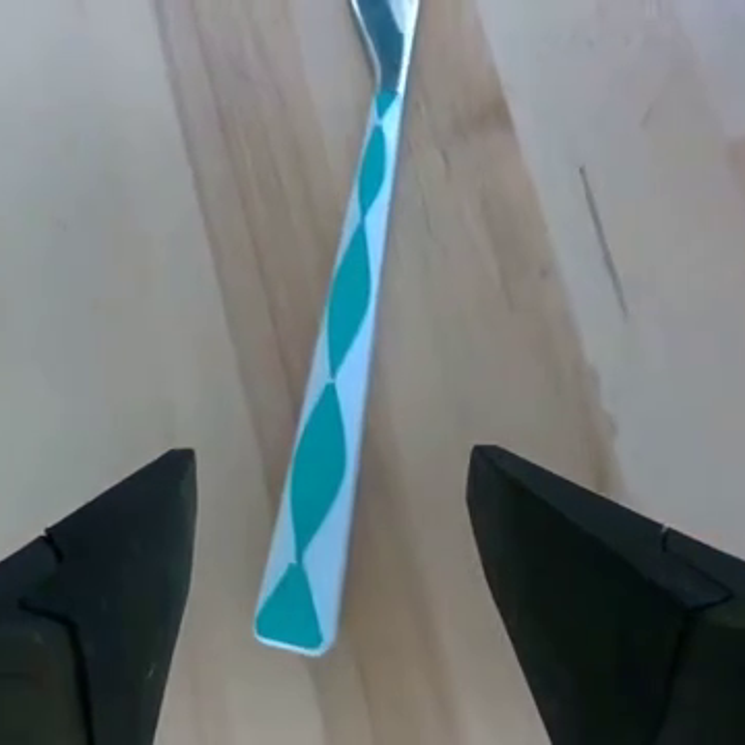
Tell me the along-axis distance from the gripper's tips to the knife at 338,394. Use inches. 1.0
